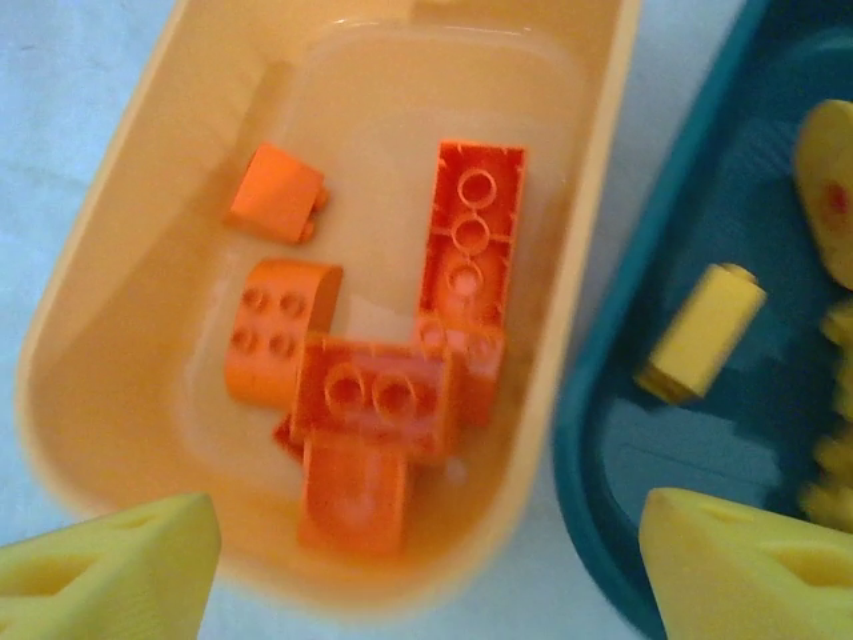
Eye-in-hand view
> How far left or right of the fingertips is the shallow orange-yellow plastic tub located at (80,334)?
Left by 4.7 inches.
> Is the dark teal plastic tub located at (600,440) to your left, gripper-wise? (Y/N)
N.
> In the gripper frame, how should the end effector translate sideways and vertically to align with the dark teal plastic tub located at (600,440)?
Right by 2.3 inches, then down by 1.7 inches.
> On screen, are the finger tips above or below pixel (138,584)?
Above.
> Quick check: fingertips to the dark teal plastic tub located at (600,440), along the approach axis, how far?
2.9 inches.
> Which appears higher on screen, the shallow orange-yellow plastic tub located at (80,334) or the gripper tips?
The shallow orange-yellow plastic tub located at (80,334).
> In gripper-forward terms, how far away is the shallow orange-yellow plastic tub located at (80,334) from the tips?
3.6 inches.
